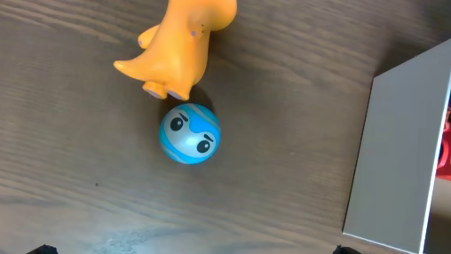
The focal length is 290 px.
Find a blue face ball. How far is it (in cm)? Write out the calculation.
Location: (191, 131)
Opposite edges: (160, 133), (220, 133)
Span in the image = 220 - 160 = 60 px
True span: about 5.5 cm
Distance = focal length * true span / span in the image = 290 * 5.5 / 60 = 26.6 cm
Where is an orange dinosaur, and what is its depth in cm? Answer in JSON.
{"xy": [169, 66], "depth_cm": 25.9}
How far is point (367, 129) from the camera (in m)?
0.323
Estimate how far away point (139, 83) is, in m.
0.313
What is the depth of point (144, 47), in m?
0.310
